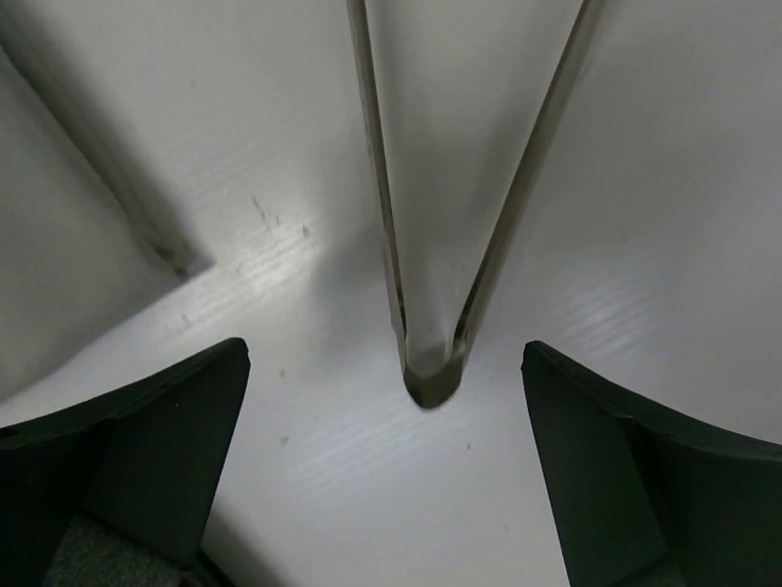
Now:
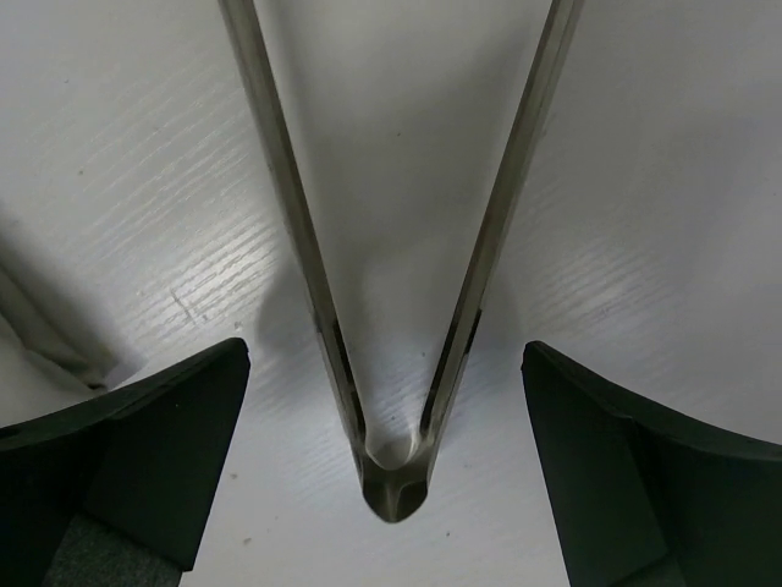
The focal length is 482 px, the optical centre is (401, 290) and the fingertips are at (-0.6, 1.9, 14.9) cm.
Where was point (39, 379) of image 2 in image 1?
[138, 255]
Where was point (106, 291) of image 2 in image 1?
[197, 192]
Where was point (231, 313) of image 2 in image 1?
[301, 218]
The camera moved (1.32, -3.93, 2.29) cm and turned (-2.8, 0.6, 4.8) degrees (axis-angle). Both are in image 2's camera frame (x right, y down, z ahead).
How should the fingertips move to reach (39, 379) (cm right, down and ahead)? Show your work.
Match in image 1: (138, 255)
Lens distortion: small
With the camera's turn undone = (138, 255) rotated by (2.8, -0.6, -4.8) degrees = (127, 254)
Parallax in y = 254 - 379 = -125 px
Pixels from centre = 254 - 290 = -36 px
Depth = (focal length × move down - pixels from centre × move ahead) / parallax = (482 × (-3.93) - (-36) × 2.29) / (-125) = (-1894.26 - (-82.44)) / (-125) = -1811.82 / (-125) = 14.5 cm
Right of the camera ≈ -11.1 cm
Down from the camera ≈ 2.7 cm
From the fingertips = (right, down, depth) - fingertips = (-11.1, 2.7, 14.5) - (-0.6, 1.9, 14.9) = (-10.5, 0.8, -0.4) cm
Is that point where the fingertips would close? no
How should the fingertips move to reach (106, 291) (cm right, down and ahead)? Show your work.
Match in image 1: (197, 192)
Lens distortion: small
With the camera's turn undone = (197, 192) rotated by (2.8, -0.6, -4.8) degrees = (180, 185)
Parallax in y = 185 - 291 = -106 px
Pixels from centre = 185 - 290 = -105 px
Depth = (focal length × move down - pixels from centre × move ahead) / parallax = (482 × (-3.93) - (-105) × 2.29) / (-106) = (-1894.26 - (-240.45)) / (-106) = -1653.81 / (-106) = 15.6 cm
Right of the camera ≈ -9.7 cm
Down from the camera ≈ 0.1 cm
From the fingertips = (right, down, depth) - fingertips = (-9.7, 0.1, 15.6) - (-0.6, 1.9, 14.9) = (-9.1, -1.8, 0.7) cm
Is that point where the fingertips would close? no
